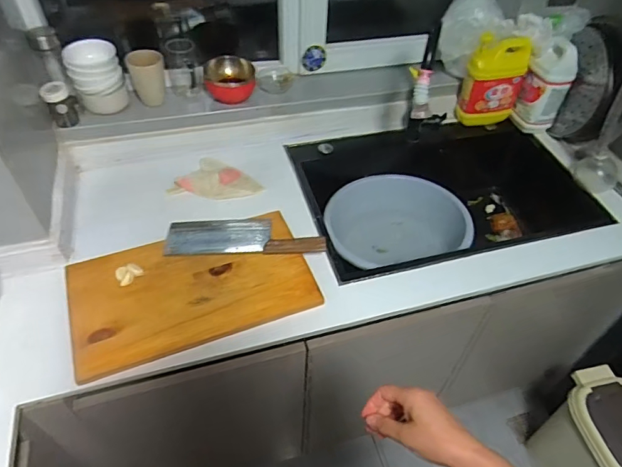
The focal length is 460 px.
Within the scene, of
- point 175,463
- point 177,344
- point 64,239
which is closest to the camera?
point 177,344

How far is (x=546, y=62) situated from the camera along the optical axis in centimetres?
106.0

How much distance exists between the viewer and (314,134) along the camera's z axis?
1.228m

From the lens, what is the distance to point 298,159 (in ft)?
3.687

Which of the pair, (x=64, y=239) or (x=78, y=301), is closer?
(x=78, y=301)

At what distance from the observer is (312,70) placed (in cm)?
117.1

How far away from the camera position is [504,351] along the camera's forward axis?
152.8 centimetres

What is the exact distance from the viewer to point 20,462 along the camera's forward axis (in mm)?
709

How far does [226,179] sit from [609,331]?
1092mm

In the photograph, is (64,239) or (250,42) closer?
(64,239)

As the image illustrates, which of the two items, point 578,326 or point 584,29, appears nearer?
point 584,29

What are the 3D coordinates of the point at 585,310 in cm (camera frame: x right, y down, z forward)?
(76.4, 21.3, 124.1)

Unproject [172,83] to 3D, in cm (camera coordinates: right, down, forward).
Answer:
(-32.3, -35.0, 110.3)

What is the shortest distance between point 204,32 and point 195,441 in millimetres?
1194

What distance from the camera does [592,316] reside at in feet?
4.034

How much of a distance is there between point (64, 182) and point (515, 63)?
1.046 m

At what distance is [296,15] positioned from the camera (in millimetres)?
1072

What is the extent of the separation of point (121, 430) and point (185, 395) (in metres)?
0.190

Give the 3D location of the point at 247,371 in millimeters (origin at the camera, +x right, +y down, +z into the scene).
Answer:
(-195, 430, 1435)

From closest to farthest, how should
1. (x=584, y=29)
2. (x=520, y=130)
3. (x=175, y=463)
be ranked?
(x=584, y=29) < (x=520, y=130) < (x=175, y=463)

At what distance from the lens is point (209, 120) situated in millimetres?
1152

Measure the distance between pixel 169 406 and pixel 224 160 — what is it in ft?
2.509

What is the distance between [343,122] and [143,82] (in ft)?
1.613
